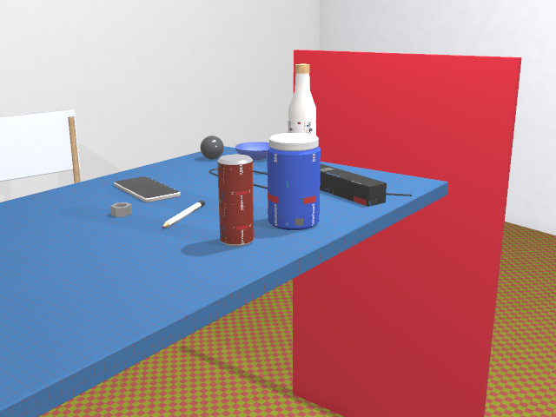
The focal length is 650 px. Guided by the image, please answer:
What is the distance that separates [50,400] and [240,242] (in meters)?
0.41

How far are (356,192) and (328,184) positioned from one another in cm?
7.9

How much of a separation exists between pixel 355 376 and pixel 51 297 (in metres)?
1.41

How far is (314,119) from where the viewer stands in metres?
1.38

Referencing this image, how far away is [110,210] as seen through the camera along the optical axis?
44.97 inches

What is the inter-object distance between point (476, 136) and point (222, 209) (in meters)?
0.89

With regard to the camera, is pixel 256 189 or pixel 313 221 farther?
pixel 256 189

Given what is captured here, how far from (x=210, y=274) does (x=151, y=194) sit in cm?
39.9

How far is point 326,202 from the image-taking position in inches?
47.65

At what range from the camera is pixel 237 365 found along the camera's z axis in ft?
7.94

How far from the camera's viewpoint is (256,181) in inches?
53.61

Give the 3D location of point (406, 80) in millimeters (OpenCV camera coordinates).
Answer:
(333, -333, 1710)

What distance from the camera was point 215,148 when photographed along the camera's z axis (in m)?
1.52

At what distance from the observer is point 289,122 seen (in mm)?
1387

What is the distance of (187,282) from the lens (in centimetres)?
86.4

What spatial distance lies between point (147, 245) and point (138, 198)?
0.26 m

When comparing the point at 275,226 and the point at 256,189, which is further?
the point at 256,189

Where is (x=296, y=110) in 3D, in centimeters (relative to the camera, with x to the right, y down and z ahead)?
(3.9, -20.5, 136.6)

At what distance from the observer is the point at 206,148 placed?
1.52 metres

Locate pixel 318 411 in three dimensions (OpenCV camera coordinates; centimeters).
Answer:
(13.3, 66.7, 215.0)
